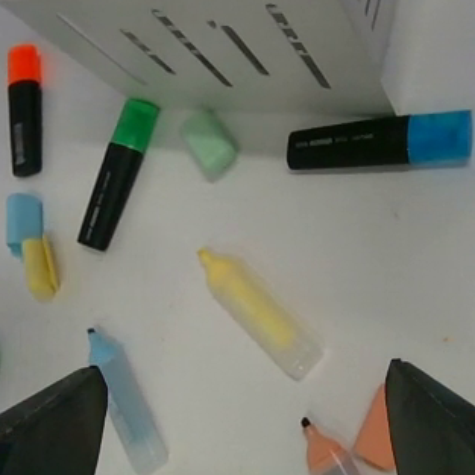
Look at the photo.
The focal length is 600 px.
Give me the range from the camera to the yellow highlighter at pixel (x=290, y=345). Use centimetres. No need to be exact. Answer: About 34 cm.
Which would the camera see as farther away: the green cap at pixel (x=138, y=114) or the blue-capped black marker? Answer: The green cap is deeper.
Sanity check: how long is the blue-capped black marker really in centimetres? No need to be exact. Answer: Roughly 10 cm.
